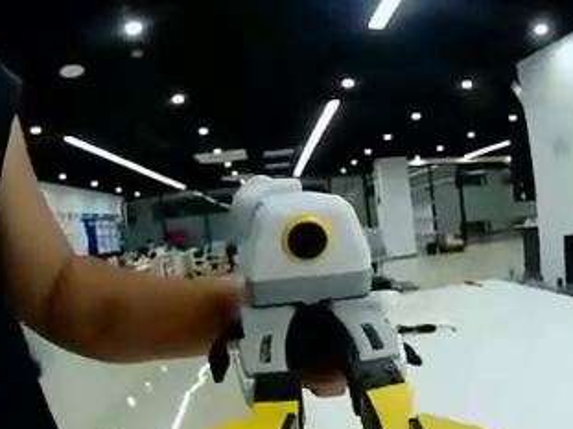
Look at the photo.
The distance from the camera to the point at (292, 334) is 0.7 feet.
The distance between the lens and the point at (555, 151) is 8.9 feet.
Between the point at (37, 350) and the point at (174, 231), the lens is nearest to the point at (37, 350).
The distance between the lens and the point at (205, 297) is 1.1 feet.
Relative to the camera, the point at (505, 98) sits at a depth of 14.1 feet.
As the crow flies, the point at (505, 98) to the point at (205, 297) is 16.8 feet.
